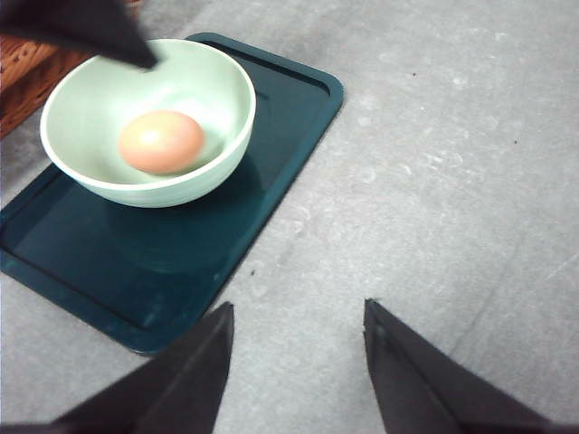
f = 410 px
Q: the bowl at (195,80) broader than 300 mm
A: no
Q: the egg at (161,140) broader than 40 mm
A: yes
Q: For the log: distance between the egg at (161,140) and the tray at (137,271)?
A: Around 8.6 cm.
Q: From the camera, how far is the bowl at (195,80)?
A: About 30.0 cm.
